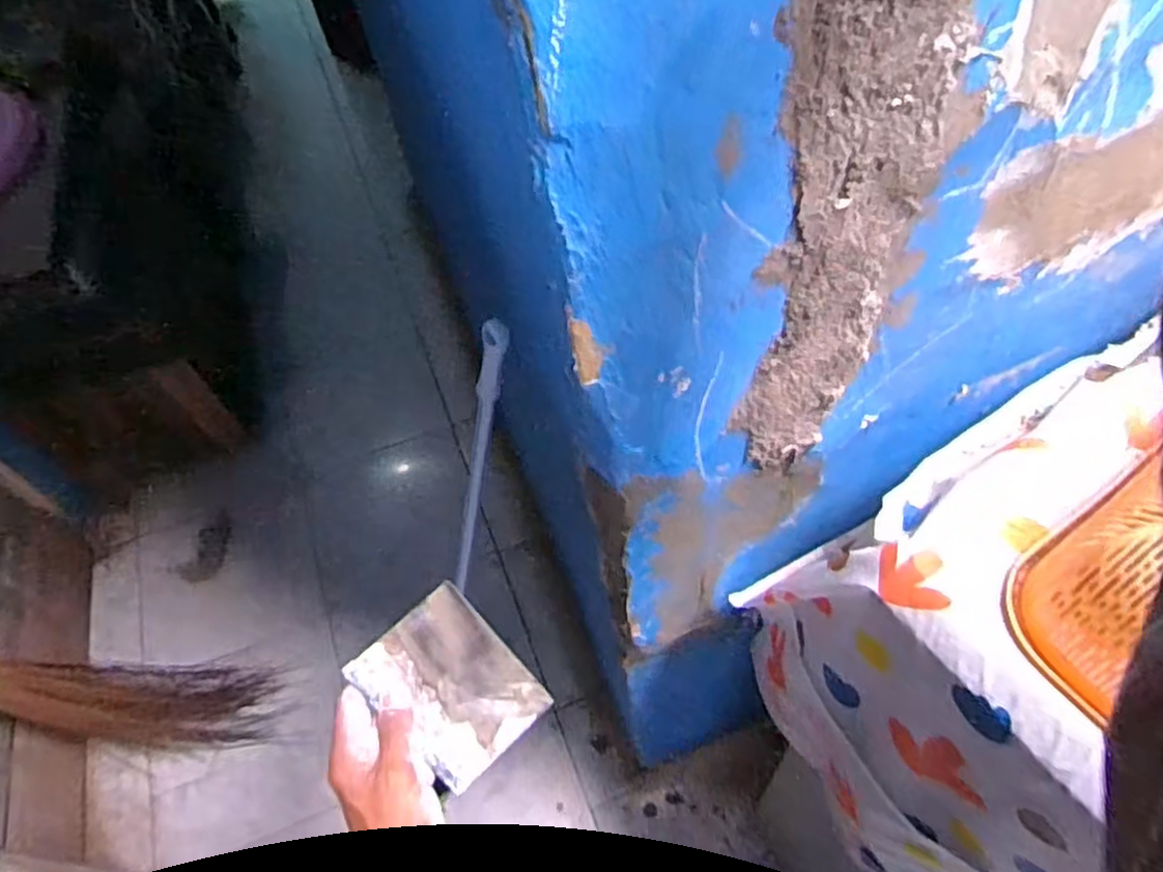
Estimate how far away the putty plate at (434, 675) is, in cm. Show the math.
Opposite edges: (393, 624), (506, 750)
Physical size ≈ 11.9 cm
Apparent size = √((506 - 393)² + (750 - 624)²) = 169 px
Focal length ≈ 770 px
Depth = focal length · physical size / apparent size = 770 · 11.9 / 169 = 54.2 cm
